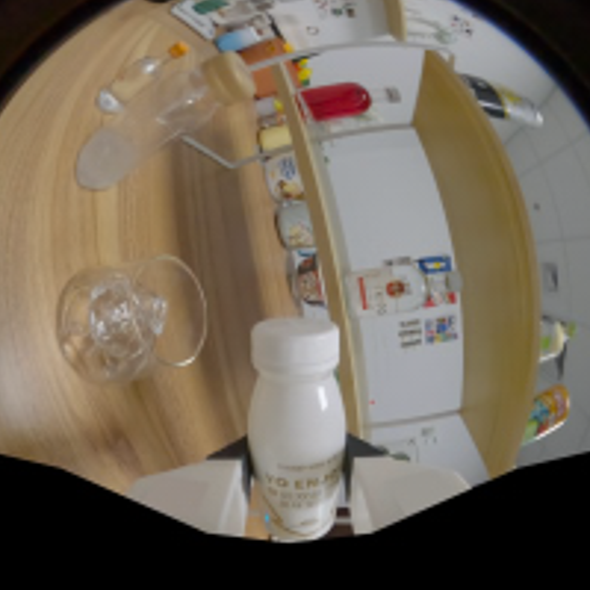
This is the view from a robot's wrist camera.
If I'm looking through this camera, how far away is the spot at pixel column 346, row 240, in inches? approx. 77.2 in
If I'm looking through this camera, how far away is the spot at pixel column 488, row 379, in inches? approx. 9.0 in
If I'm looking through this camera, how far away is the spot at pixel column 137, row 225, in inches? approx. 7.7 in
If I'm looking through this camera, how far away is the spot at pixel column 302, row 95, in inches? approx. 7.2 in
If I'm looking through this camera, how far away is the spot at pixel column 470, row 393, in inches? approx. 11.4 in
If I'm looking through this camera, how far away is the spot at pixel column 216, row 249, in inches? approx. 13.0 in
